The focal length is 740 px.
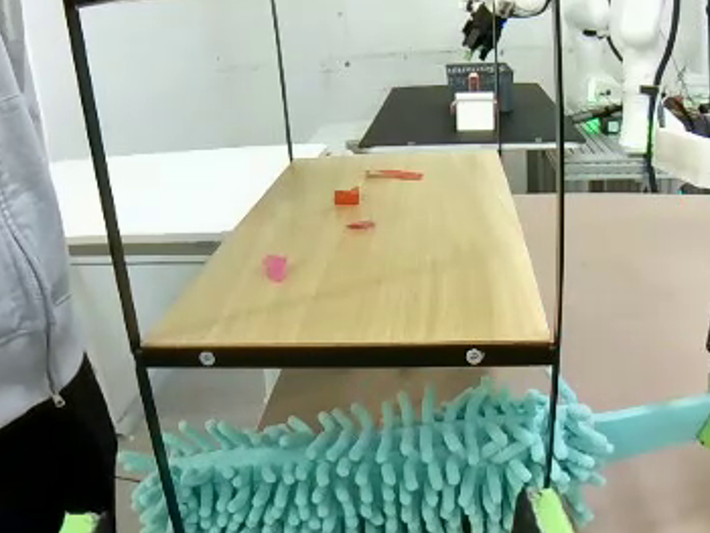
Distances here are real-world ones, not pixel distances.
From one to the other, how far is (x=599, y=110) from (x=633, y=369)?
1.894 meters

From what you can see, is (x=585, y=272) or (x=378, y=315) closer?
(x=378, y=315)

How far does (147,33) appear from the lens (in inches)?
106.14

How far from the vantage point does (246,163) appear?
4.725ft

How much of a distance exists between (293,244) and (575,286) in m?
0.417

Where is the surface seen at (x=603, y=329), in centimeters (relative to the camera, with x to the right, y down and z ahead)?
(24.0, 5.8, 67.8)

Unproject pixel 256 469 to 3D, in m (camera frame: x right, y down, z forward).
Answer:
(-0.056, 0.118, 0.414)

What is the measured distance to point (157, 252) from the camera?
3.579 ft

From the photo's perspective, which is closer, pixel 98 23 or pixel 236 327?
pixel 236 327

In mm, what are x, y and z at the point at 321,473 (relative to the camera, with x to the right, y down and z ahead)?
(-18, 118, 410)

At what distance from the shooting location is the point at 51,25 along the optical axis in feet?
6.262

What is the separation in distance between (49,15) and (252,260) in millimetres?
1806

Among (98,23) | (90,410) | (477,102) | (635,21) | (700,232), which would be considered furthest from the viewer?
(98,23)

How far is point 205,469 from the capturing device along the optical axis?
0.416 m

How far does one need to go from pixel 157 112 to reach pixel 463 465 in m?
2.642

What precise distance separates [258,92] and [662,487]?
3260mm

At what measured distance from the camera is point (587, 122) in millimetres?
2336

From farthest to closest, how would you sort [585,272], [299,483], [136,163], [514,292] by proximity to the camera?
[136,163]
[585,272]
[299,483]
[514,292]

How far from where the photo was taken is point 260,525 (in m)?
0.409

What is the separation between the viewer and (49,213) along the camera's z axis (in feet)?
2.050

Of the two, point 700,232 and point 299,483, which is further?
point 700,232

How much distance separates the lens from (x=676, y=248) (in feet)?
2.831

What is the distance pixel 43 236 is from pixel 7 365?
4.79 inches
